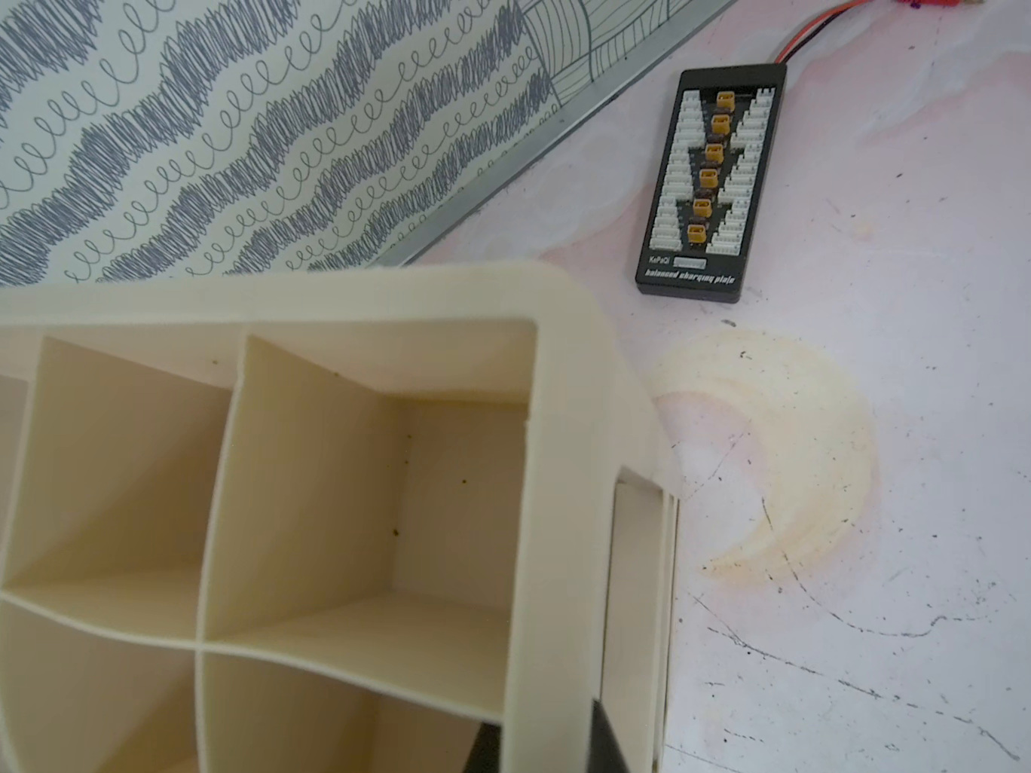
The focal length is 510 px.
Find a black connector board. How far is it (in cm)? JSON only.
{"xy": [726, 105], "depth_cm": 33.2}
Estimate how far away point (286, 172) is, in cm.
36.1
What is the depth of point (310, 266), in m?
0.442
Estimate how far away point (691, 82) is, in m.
0.343
